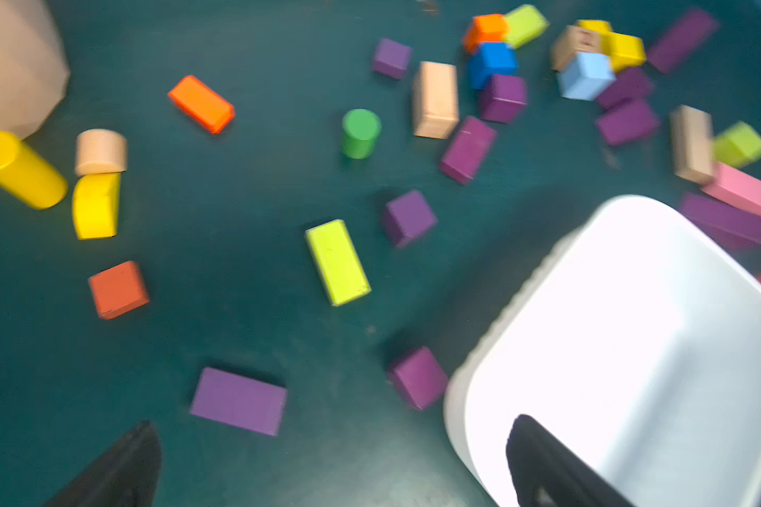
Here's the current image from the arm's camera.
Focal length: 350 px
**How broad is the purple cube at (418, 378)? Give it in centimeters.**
about 3.4 centimeters

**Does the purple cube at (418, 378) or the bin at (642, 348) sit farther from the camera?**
the bin

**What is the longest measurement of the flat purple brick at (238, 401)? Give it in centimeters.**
about 6.1 centimeters

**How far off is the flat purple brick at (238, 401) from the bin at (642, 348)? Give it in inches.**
about 13.1 inches

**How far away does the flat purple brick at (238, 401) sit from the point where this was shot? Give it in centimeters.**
about 24.2 centimeters

